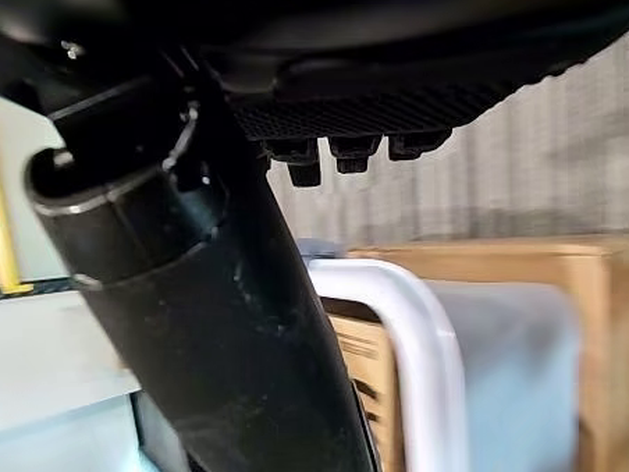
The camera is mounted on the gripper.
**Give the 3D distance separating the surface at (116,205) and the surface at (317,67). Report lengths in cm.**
3.2

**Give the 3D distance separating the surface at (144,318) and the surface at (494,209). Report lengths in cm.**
71.7

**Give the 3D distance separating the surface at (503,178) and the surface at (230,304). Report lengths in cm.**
70.7

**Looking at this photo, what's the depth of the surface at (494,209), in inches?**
27.6

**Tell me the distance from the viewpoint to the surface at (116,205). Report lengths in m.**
0.054

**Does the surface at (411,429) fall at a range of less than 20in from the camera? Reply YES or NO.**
YES.

